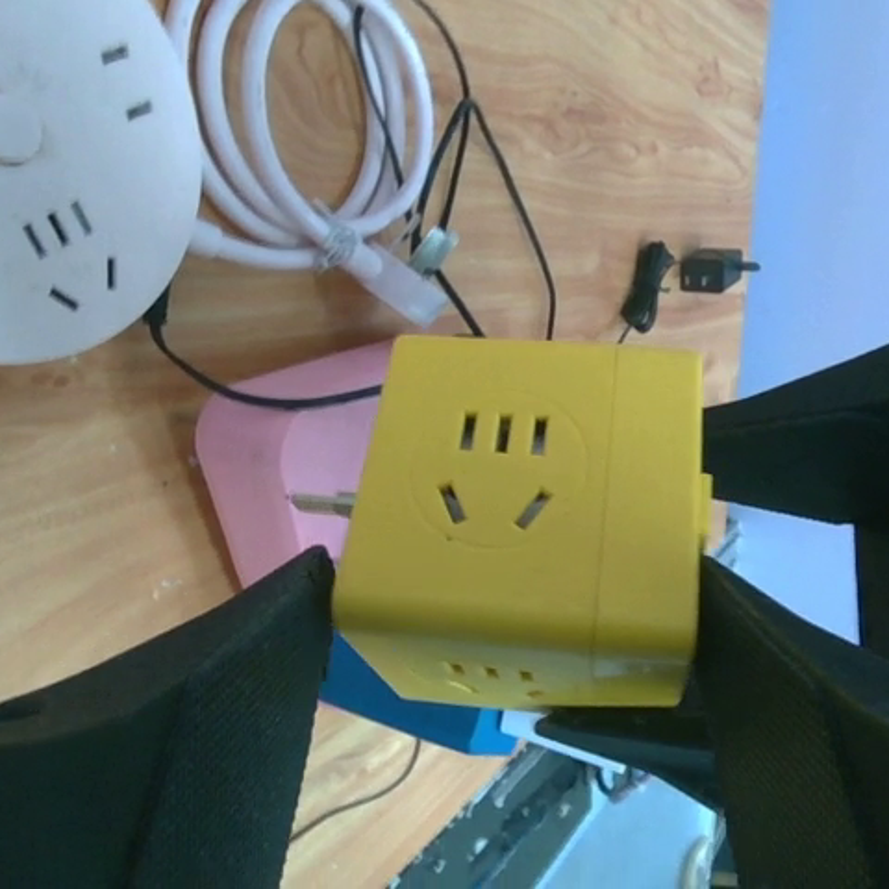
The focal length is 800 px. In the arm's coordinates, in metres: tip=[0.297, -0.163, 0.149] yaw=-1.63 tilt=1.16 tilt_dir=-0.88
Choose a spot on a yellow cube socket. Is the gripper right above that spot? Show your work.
Yellow cube socket: at (515, 597)
Where the gripper would land: (72, 461)
Gap right in the picture ≈ -0.022 m (measured in the arm's xy plane; from this camera angle, the point appears right of the landing spot)
Gap up in the picture ≈ 0.002 m
Picture right, in the arm's axes = (cos(yaw), sin(yaw)) = (cos(-1.63), sin(-1.63)) = (-0.059, -0.998)
Picture up, in the arm's axes = (-sin(yaw), cos(yaw)) = (0.998, -0.059)
Move = gap right × picture right + gap up × picture up = -0.022 × (-0.059, -0.998) + 0.002 × (0.998, -0.059) = (0.003, 0.022) m
Goal = tip + move = (0.297, -0.163) + (0.003, 0.022) = (0.300, -0.141) m
Distance to move = √(0.003² + 0.022²) = 0.022 m
Lined up (within 0.02 m)? 0.022 ≥ 0.02, so no
